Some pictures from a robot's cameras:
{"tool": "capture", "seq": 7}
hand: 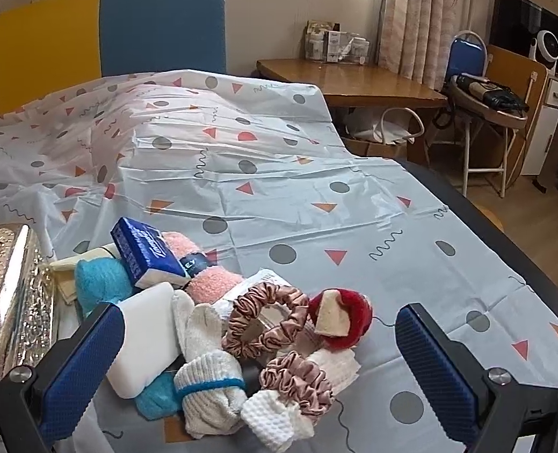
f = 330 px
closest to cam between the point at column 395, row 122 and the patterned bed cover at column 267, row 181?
patterned bed cover at column 267, row 181
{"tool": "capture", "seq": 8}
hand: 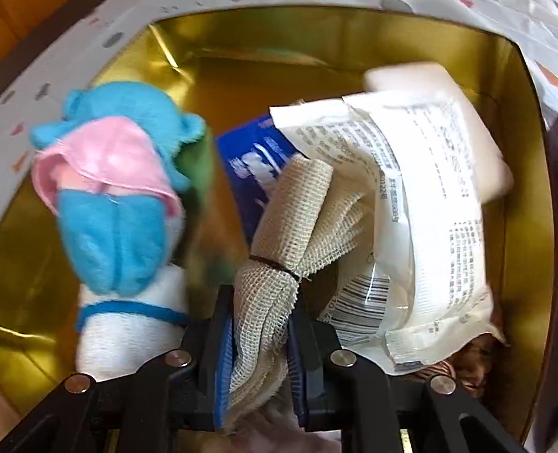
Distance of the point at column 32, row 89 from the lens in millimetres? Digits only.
345
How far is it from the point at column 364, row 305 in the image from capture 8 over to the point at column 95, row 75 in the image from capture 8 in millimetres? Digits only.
365
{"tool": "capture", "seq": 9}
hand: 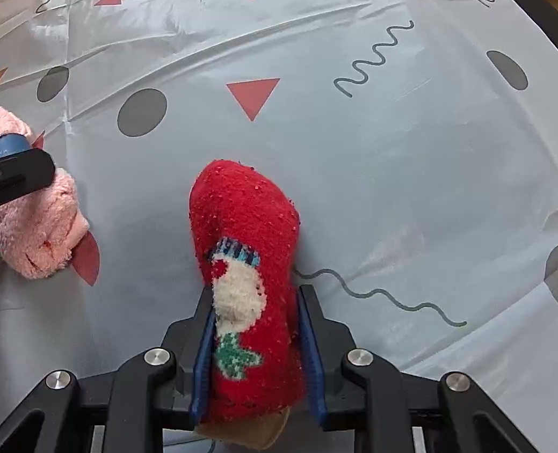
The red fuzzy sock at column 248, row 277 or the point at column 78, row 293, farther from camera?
point at column 78, row 293
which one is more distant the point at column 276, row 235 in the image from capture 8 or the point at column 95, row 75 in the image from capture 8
point at column 95, row 75 in the image from capture 8
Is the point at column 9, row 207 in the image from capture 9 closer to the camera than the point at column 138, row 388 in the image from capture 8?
nope
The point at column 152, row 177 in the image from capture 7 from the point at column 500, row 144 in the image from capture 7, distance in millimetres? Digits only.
1825
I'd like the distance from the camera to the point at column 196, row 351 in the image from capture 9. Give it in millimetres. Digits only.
83
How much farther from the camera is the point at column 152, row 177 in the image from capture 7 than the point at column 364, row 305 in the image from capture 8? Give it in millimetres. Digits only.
333
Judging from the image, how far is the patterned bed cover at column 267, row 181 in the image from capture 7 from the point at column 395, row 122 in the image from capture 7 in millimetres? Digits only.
746
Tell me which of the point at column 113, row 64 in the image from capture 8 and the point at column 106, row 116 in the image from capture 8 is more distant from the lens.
point at column 113, row 64 in the image from capture 8
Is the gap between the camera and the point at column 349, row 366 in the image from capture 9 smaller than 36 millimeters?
nope
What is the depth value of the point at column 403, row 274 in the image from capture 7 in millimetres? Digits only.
361
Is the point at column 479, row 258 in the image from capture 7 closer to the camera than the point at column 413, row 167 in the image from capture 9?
nope
